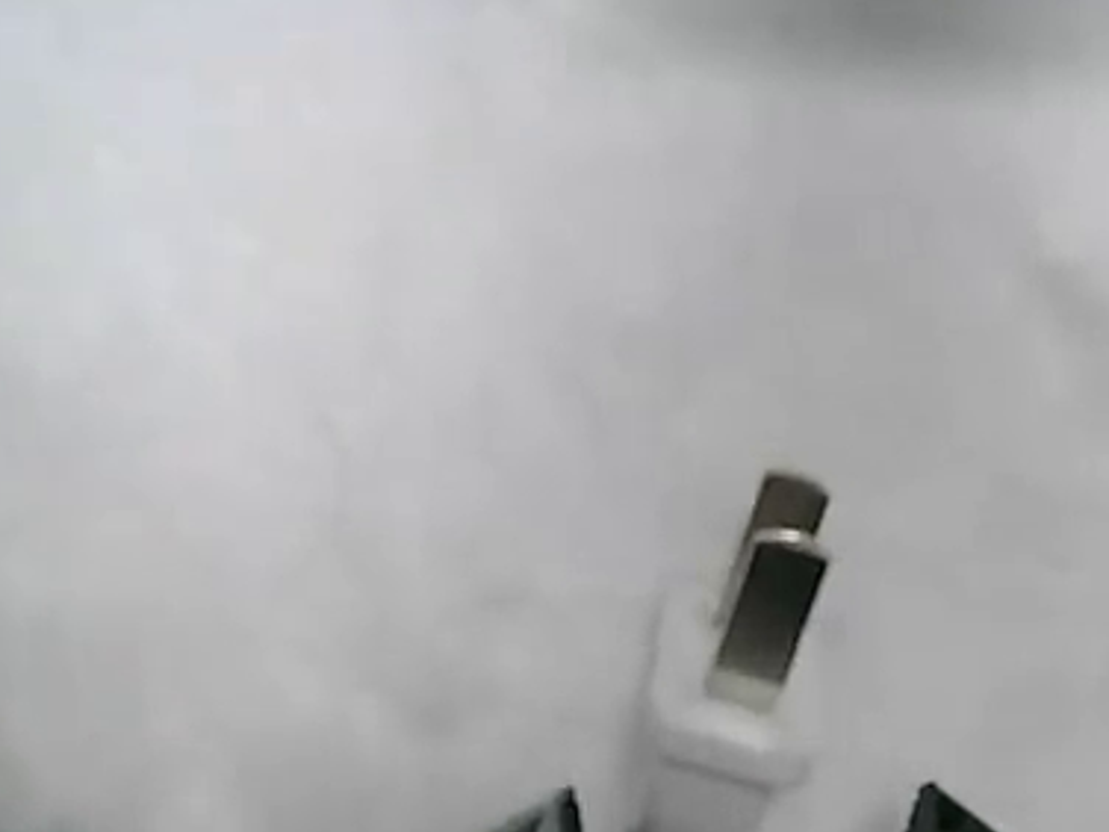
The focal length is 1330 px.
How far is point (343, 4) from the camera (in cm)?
11.3
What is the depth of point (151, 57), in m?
0.114
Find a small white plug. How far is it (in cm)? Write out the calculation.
Location: (729, 730)
Edges: (644, 727), (809, 760)
Apparent size = √((809 − 644)² + (760 − 727)²) = 168 px
True size ≈ 1.6 cm
Distance = focal length × true size / apparent size = 1330 × 1.6 / 168 = 12.7 cm
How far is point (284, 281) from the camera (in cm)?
12.2
